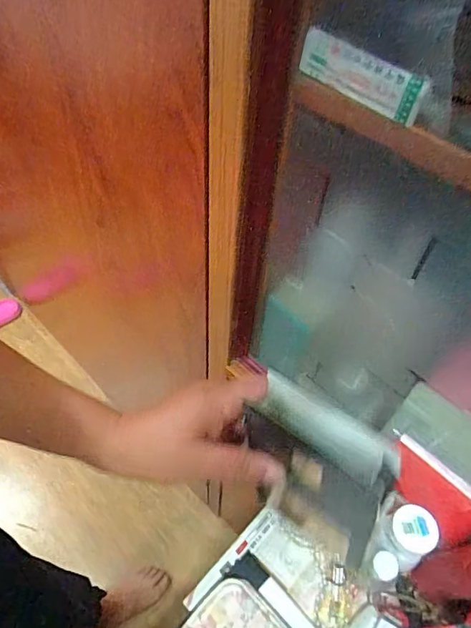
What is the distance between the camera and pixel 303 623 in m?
0.432

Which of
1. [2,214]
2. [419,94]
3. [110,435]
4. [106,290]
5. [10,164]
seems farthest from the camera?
[106,290]

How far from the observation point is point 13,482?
1253 mm

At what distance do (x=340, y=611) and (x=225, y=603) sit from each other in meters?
0.120

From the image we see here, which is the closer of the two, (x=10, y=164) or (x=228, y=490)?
(x=10, y=164)

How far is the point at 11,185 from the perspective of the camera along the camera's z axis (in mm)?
1185

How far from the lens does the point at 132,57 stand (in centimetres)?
43.8

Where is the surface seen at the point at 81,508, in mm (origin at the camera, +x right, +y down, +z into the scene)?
(-423, 535, 1237)

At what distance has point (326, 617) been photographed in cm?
44.3

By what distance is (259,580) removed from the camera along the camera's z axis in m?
0.450

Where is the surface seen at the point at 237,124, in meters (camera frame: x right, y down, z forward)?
(0.002, -0.192, 0.457)

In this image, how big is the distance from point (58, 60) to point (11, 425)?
0.433 m

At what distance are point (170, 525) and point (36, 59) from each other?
1.099 metres

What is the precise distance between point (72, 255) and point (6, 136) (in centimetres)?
56.0

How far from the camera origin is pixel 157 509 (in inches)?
48.66

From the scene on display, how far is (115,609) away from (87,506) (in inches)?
10.78

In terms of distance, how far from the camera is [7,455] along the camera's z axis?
4.263 feet

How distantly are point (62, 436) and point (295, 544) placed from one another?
0.938 ft

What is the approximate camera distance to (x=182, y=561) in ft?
3.737

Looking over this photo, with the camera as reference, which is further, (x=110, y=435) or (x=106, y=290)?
(x=106, y=290)

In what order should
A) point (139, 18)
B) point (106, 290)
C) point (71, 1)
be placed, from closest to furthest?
point (139, 18) → point (71, 1) → point (106, 290)

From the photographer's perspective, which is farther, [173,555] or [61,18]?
[173,555]

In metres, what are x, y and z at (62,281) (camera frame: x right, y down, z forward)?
(-0.636, -0.120, 1.653)
